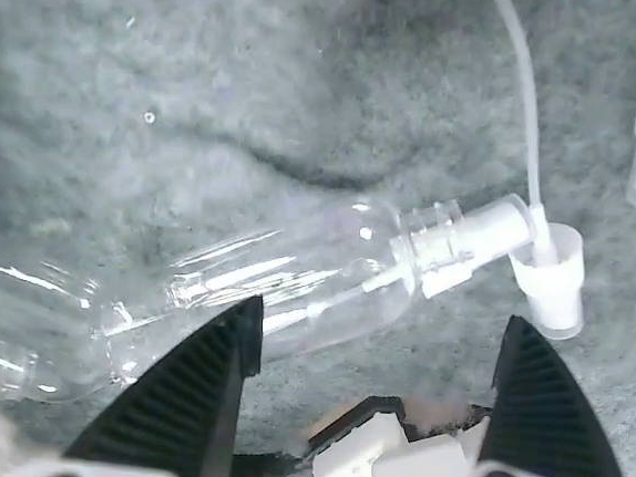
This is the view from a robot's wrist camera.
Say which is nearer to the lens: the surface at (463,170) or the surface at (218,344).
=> The surface at (218,344).
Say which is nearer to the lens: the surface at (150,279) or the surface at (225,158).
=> The surface at (225,158).
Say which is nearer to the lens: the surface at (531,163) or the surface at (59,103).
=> The surface at (59,103).
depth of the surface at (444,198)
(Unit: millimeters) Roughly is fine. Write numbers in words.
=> One hundred seventy-five millimetres.
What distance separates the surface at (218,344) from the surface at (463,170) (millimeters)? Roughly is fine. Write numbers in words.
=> One hundred one millimetres.
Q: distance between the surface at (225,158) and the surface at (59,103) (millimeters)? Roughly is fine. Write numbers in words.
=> Fifty millimetres.
